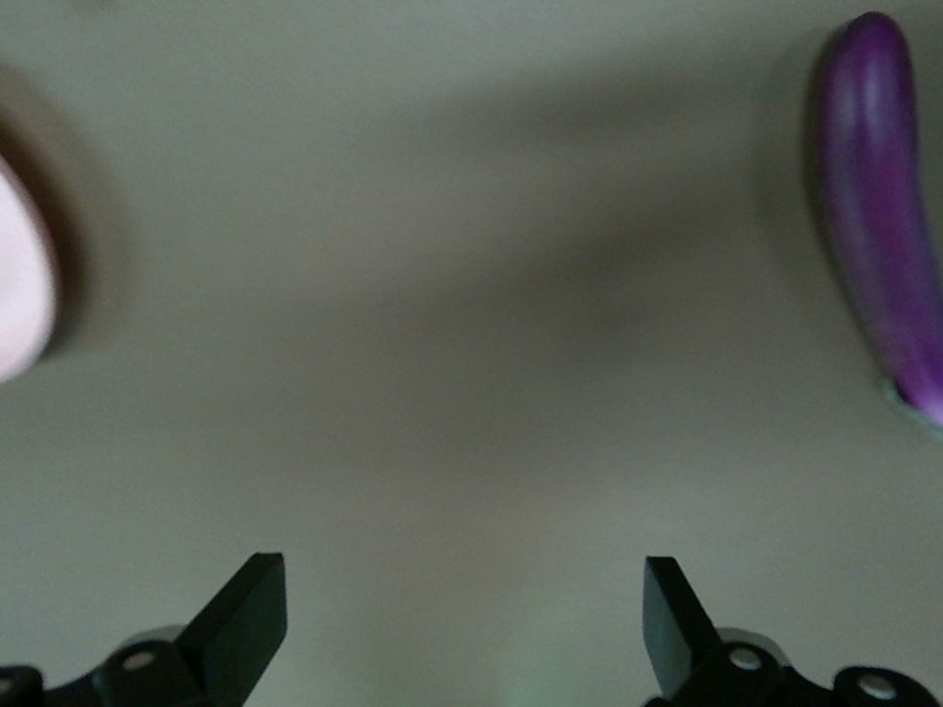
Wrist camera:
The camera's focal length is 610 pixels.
Depth-wise, along the approach, the eggplant lies in front of the fingers by 4.6 in.
The lateral move that lines the hand up with the eggplant is 7.4 in right.
